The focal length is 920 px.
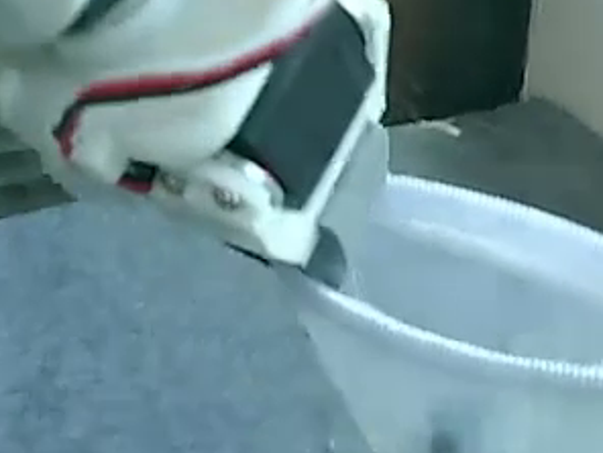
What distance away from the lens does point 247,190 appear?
18.9 centimetres

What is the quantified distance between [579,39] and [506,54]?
12.4 cm

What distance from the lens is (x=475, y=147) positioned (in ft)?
2.225

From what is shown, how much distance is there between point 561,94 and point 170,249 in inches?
13.56

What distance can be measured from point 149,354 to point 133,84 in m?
0.311

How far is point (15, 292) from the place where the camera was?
0.542 meters

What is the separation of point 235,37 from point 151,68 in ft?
0.056

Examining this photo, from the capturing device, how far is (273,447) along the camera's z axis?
16.06 inches

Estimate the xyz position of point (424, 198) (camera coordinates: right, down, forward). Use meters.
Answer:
(0.035, -0.008, 0.261)

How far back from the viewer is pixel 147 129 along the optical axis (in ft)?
0.608

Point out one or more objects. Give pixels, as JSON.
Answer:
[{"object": "pouch", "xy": [563, 388]}]

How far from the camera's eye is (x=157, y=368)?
0.469 metres

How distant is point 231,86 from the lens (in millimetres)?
181

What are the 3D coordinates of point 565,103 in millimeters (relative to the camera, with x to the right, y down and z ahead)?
(209, -99, 724)

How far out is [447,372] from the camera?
0.747ft
